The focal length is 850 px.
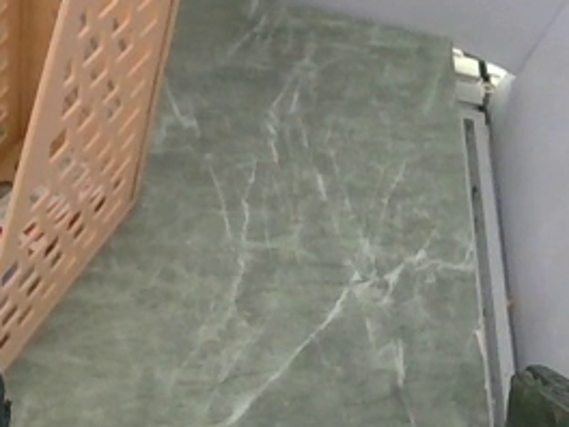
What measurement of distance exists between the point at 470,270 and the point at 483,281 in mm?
14

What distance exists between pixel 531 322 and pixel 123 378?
0.290 meters

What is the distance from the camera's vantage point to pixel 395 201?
59.1 centimetres

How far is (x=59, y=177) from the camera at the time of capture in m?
0.383

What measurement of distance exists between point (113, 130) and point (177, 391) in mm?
151

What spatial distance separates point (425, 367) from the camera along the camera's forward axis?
0.521 metres

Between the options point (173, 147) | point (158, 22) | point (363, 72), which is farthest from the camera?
point (363, 72)

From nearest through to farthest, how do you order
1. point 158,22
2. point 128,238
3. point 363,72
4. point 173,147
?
point 158,22 → point 128,238 → point 173,147 → point 363,72

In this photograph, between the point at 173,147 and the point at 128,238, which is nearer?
the point at 128,238

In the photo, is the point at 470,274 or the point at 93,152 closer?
the point at 93,152

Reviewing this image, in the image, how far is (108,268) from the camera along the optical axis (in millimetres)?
501

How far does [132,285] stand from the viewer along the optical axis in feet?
1.638

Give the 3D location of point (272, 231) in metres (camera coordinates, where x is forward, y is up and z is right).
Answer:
(0.549, -0.012, -0.008)

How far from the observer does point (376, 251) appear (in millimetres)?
561

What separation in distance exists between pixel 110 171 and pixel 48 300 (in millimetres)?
82

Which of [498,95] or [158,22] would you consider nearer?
[158,22]

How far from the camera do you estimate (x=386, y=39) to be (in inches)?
26.87

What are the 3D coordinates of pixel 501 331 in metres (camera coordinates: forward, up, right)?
(0.561, -0.079, 0.144)

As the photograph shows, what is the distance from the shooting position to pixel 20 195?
34.4cm

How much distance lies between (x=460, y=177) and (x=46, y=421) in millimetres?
339

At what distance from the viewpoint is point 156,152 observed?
1.835ft

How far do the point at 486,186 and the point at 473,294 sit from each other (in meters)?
0.114

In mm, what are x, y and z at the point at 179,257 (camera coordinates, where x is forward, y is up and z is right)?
(519, -27, -64)
